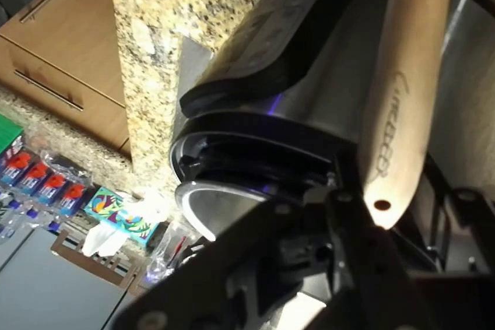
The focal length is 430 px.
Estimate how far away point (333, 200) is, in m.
0.127
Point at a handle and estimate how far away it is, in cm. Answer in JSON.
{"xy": [409, 63], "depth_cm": 14.4}
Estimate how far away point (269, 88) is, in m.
0.231
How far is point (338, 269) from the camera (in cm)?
10.6
